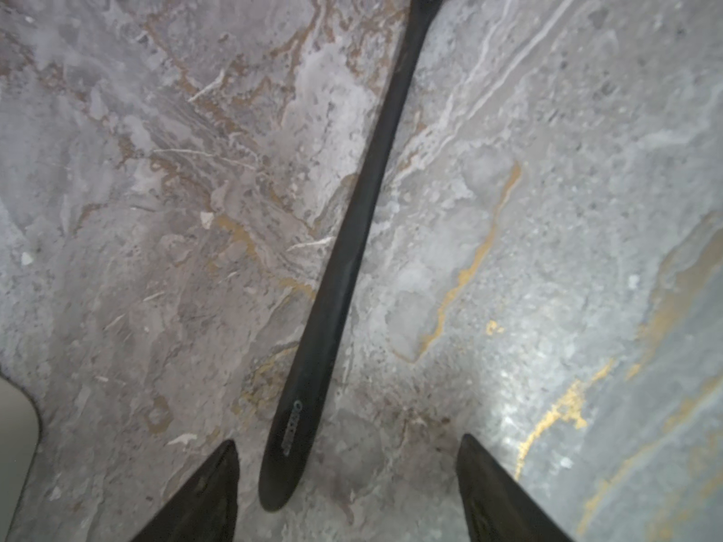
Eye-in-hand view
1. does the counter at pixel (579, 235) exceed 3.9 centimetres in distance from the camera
yep
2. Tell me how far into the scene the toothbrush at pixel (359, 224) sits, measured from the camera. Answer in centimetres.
10.0
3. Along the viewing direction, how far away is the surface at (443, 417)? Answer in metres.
0.100
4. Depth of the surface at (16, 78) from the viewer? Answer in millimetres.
118
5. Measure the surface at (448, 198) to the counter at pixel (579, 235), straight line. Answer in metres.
0.040
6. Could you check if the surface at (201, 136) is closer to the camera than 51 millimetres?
nope
